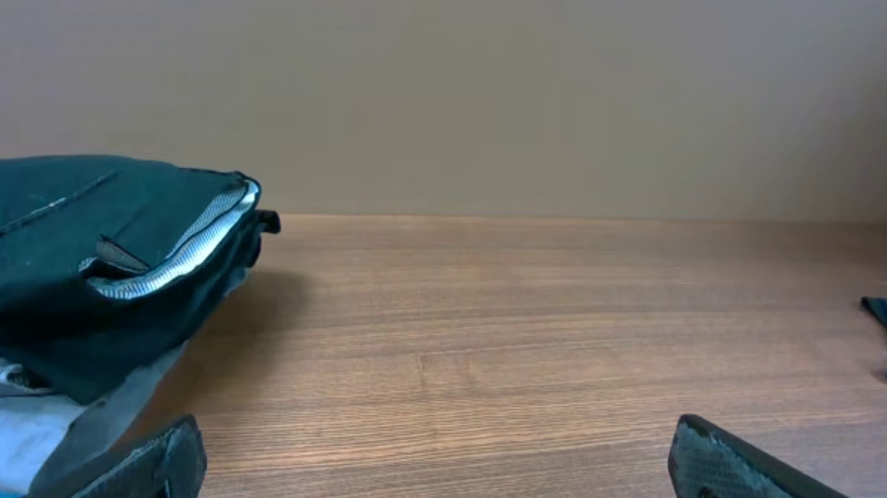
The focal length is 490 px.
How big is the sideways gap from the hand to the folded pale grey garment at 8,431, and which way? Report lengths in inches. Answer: left: 8 inches
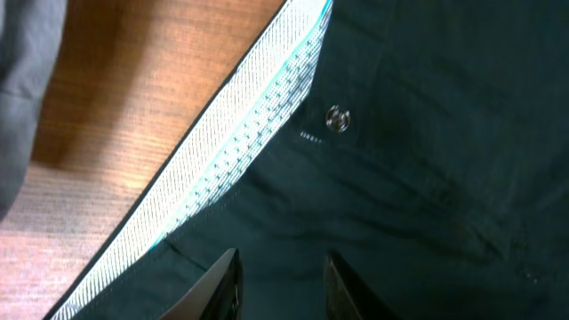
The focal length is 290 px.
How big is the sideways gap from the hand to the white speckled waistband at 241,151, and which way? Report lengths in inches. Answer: left: 1 inch
